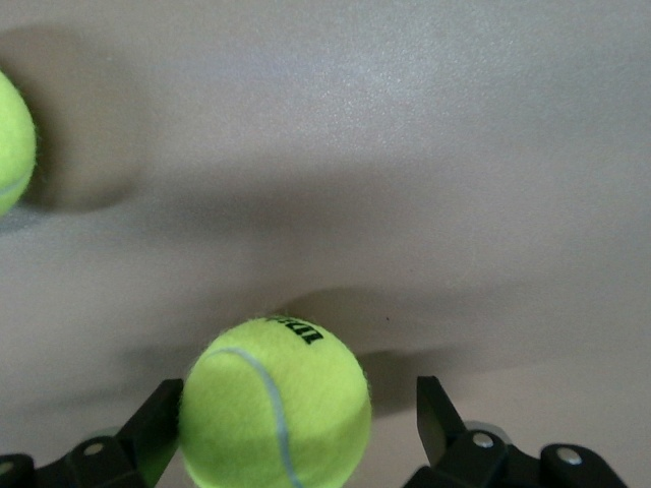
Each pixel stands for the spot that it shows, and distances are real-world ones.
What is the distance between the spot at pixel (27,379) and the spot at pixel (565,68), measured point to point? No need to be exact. 25 cm
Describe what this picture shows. Two yellow-green tennis balls rest on a plain grey surface, one cut off at the left edge and the other between the black fingers of a gripper at the bottom.
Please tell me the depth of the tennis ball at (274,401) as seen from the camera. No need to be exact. 12 cm
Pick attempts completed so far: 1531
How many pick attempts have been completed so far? So far, 1531 pick attempts have been completed.
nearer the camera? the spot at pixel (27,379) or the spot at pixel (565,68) the spot at pixel (565,68)
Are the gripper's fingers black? Yes, the gripper's fingers are black.
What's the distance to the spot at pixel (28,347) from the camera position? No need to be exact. 17 cm
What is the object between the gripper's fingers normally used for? It is normally used for playing tennis.
